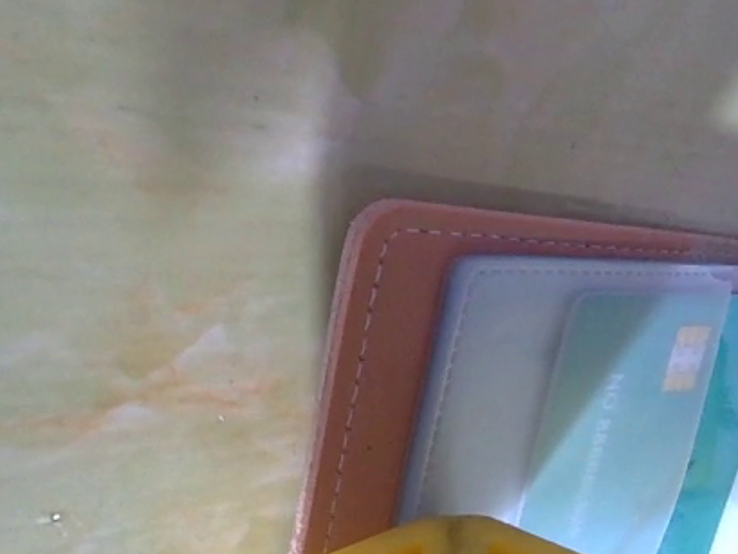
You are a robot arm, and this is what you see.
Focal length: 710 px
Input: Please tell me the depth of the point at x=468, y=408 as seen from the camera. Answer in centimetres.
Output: 8.9
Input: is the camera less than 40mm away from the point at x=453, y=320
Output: Nope
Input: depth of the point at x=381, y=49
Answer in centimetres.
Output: 7.6
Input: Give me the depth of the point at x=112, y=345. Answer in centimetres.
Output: 7.2
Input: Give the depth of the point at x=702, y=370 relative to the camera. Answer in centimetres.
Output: 11.0
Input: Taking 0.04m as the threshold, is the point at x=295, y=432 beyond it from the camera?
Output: Yep
